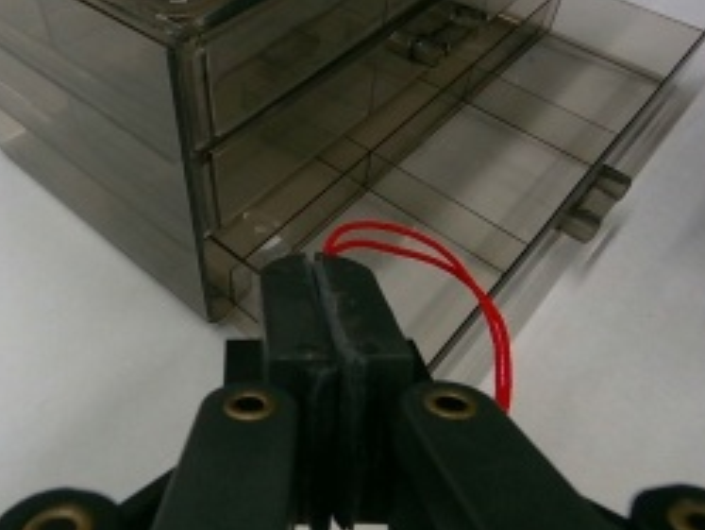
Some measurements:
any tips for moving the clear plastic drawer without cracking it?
Push or pull it gently and straight along its slide, without pressing down on it.

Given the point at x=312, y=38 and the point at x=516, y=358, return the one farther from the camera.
The point at x=516, y=358

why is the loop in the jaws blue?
It isn't blue, the loop held in the jaws is red.

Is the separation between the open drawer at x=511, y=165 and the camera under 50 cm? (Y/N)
Y

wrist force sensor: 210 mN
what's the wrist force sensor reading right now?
210 mN

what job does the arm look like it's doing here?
Probably putting a red loop into a drawer.

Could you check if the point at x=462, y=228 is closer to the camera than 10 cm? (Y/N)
N

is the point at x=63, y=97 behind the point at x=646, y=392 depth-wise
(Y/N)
N

